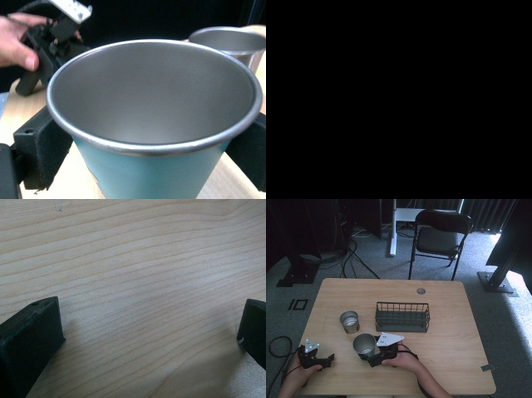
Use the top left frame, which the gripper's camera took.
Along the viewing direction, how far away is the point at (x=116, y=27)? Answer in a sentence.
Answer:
Looking through the camera, the point at (x=116, y=27) is about 108.7 cm away.
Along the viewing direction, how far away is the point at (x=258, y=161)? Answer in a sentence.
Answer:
Looking through the camera, the point at (x=258, y=161) is about 7.1 cm away.
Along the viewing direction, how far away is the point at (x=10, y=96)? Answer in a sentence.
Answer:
Looking through the camera, the point at (x=10, y=96) is about 30.3 cm away.
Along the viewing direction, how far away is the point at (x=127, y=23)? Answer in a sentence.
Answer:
Looking through the camera, the point at (x=127, y=23) is about 108.9 cm away.
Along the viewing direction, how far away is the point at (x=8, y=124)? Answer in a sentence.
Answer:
Looking through the camera, the point at (x=8, y=124) is about 24.3 cm away.
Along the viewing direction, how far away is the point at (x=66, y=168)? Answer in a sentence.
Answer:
Looking through the camera, the point at (x=66, y=168) is about 17.9 cm away.
